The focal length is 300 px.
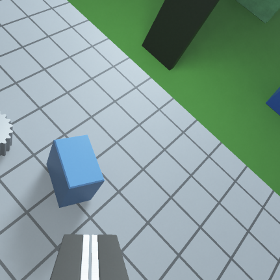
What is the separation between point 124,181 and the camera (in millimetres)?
283

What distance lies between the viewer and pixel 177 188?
30.2cm

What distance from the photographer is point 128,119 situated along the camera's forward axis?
0.325 metres

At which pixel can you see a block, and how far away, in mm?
[74,170], 220 mm

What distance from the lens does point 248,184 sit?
0.341 meters

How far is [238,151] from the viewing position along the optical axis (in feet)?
5.325

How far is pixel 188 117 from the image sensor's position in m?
0.361

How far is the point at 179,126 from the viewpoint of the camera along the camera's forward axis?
347 mm

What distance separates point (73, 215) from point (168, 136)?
5.45 inches

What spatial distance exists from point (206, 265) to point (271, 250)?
0.076 metres

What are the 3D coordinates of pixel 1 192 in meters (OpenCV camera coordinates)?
(-0.112, 0.043, 0.232)

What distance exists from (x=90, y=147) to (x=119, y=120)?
8.9cm

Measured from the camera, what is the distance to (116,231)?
0.835 ft

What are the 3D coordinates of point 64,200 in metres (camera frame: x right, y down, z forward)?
(-0.059, 0.047, 0.230)
